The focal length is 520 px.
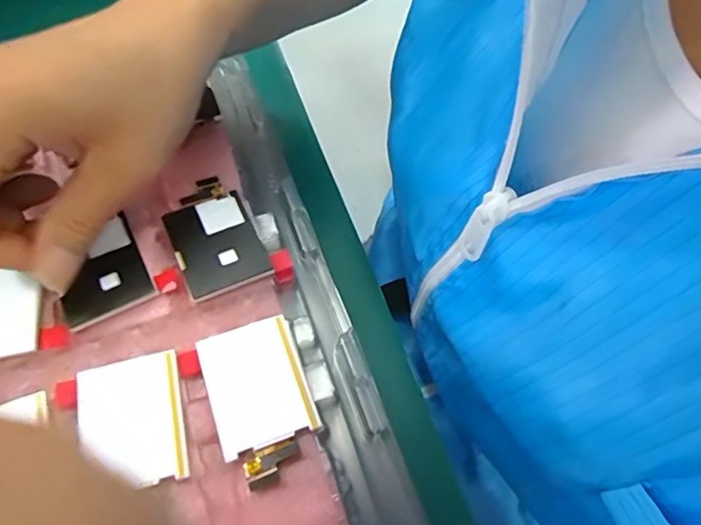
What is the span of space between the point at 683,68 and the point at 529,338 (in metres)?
0.097

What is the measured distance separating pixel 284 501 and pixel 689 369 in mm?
129

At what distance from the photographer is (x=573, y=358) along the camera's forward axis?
6.75 inches

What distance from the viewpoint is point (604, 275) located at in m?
0.162

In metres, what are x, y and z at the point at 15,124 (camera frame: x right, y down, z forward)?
(-0.111, -0.046, 0.171)

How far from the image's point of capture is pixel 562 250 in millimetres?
172

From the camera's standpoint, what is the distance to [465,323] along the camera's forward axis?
0.210m

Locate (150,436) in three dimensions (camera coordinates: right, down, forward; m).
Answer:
(-0.070, 0.061, 0.181)

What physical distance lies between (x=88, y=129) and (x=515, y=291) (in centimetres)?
16.2

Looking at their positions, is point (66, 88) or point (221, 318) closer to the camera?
point (66, 88)

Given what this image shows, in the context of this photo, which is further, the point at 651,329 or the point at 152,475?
the point at 152,475

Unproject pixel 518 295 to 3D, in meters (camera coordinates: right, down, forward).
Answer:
(0.060, 0.012, 0.185)

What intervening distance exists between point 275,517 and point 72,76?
0.164 metres

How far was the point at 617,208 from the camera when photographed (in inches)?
6.19

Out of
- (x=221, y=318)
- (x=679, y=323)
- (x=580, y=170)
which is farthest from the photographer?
(x=221, y=318)

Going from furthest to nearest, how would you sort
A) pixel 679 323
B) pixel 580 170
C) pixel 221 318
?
1. pixel 221 318
2. pixel 580 170
3. pixel 679 323

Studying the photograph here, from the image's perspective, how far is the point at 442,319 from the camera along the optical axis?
0.222 metres

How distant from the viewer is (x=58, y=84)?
0.579ft

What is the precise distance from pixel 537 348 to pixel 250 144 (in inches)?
7.31

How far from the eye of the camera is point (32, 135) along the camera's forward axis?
17.5 centimetres

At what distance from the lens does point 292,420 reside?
0.607ft

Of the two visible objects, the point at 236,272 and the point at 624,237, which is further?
the point at 236,272

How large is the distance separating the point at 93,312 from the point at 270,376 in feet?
0.248
